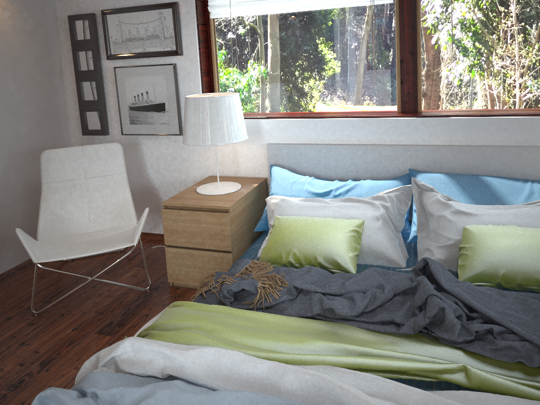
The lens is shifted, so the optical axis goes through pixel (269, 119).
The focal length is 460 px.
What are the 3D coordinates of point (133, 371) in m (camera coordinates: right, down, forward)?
(-0.42, 0.78, 1.43)

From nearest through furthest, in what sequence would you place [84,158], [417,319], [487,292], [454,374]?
[454,374]
[417,319]
[487,292]
[84,158]

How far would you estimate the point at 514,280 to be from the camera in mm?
1840

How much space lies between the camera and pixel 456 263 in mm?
2035

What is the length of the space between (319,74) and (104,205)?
5.38 ft

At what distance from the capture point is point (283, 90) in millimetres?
3112

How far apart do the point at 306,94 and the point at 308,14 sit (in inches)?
20.5

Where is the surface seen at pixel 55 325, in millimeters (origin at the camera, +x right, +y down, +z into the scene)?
(-1105, 1062, 2372)

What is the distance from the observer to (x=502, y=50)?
264 cm

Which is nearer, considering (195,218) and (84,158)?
(195,218)

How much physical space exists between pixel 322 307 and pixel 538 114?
5.58ft

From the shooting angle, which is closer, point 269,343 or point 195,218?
point 269,343

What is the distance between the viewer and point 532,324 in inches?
55.6

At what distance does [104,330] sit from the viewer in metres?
2.29

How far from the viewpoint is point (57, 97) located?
348cm

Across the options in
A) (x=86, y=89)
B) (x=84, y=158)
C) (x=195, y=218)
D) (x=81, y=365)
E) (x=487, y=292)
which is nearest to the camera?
(x=487, y=292)

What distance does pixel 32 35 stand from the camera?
3.28 m

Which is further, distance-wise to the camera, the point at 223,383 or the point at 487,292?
the point at 487,292

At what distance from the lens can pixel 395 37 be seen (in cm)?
282

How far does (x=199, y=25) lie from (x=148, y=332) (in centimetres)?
206

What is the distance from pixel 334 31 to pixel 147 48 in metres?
1.30

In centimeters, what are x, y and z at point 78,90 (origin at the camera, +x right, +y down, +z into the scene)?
(-144, -21, 346)

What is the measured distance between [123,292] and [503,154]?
230cm
